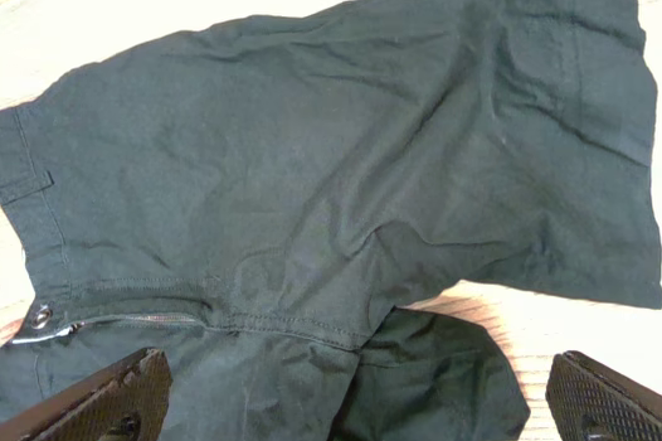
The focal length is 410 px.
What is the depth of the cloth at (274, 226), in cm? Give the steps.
Actual size ≈ 47.6 cm
Endpoints: (17, 234), (653, 216)
Apparent size = √((653 - 17)² + (234 - 216)²) = 636 px
Distance from the camera = focal length × actual size / apparent size = 410 × 47.6 / 636 = 30.7 cm
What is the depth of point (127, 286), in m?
0.315
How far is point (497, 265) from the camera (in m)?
0.273
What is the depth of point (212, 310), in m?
0.303
